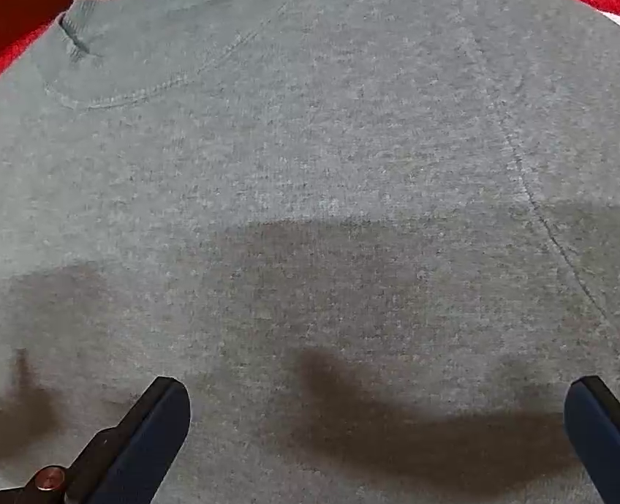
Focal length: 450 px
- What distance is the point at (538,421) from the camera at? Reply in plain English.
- The distance from the camera to the point at (538,421) is 0.151 m.
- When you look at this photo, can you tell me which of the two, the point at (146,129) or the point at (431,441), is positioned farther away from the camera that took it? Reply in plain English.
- Ranking the point at (146,129) and the point at (431,441) by depth, the farther comes out as the point at (146,129).
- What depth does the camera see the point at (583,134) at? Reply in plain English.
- The camera sees the point at (583,134) at a depth of 0.162 m.
